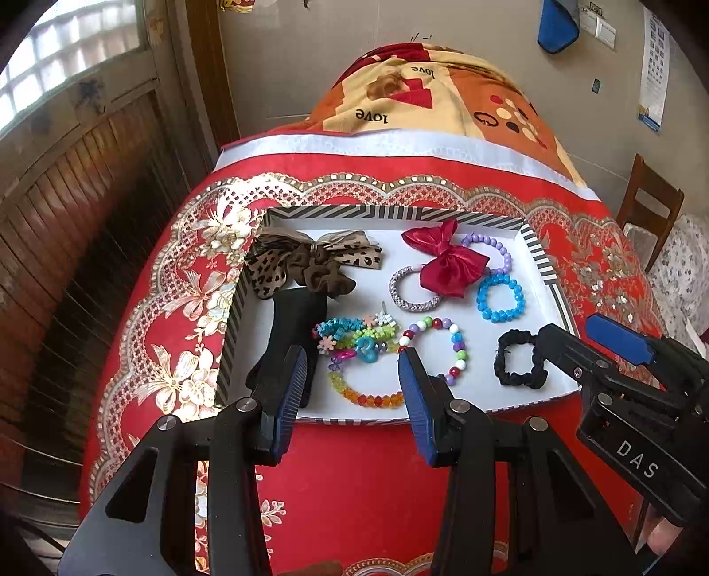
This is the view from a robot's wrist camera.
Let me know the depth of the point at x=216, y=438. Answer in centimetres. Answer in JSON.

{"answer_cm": 6.1}

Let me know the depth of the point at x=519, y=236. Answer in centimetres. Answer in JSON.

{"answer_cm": 30.8}

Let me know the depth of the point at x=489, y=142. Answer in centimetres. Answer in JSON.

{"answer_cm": 34.3}

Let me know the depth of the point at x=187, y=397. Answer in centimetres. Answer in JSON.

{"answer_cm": 20.6}

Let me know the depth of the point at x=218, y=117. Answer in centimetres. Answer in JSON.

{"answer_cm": 53.5}

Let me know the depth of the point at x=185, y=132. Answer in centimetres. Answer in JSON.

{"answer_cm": 46.4}

